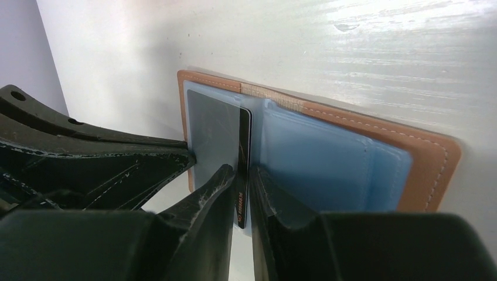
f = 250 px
<question>Relative to the fingertips, is the wallet or the black credit card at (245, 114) nearer?</question>
<answer>black credit card</answer>
